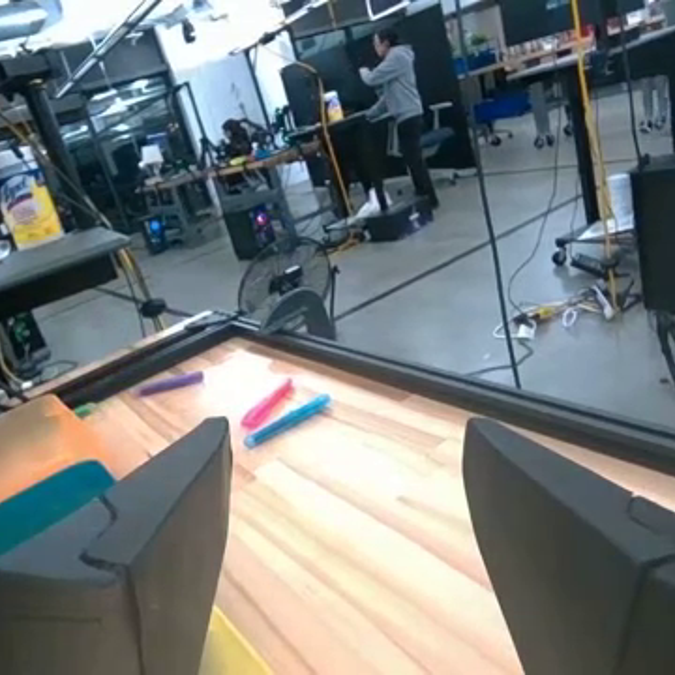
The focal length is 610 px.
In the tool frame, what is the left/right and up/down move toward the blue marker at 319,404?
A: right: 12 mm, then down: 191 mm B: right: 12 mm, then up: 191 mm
A: right: 12 mm, then down: 191 mm

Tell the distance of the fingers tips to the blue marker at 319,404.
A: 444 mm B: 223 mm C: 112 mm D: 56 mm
A: 444 mm

